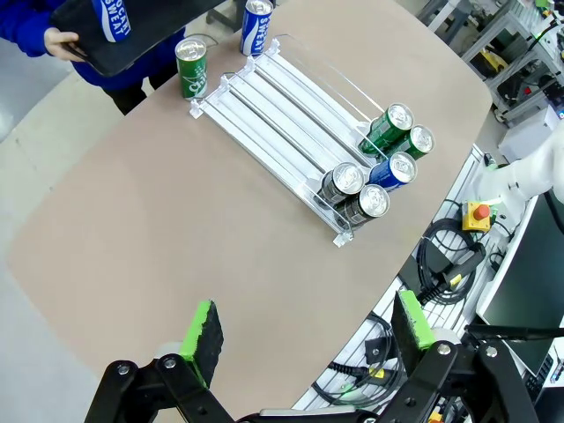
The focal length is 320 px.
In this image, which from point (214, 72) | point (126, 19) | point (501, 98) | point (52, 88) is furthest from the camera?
point (501, 98)

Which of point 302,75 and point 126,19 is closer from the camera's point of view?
point 126,19

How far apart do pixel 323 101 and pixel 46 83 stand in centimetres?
170.3

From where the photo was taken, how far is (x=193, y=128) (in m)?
0.567

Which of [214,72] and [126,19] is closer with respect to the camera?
[126,19]

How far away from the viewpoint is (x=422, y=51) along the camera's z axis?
0.739 meters

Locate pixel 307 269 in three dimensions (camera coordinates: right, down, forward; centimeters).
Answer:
(4.8, 9.6, 55.8)

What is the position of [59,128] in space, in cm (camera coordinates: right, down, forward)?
(-115.6, -45.4, 135.0)

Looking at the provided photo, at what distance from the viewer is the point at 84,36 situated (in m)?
0.465

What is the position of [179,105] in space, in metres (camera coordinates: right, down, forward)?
(-0.195, -0.211, 0.570)

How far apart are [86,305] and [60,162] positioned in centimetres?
121.8

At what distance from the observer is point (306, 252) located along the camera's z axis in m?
0.563

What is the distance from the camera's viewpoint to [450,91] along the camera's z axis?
2.383 feet

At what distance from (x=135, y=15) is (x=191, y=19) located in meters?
0.118

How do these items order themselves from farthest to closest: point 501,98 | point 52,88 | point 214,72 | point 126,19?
1. point 501,98
2. point 52,88
3. point 214,72
4. point 126,19

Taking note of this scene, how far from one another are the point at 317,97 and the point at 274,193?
228 mm

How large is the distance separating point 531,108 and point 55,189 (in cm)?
267.3

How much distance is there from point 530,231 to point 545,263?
129mm

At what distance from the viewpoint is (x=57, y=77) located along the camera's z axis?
1.395 meters

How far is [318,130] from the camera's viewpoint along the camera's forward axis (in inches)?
23.98

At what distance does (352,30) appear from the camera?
701 millimetres

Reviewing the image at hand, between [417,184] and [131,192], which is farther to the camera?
[417,184]

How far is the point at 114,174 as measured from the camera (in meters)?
0.522
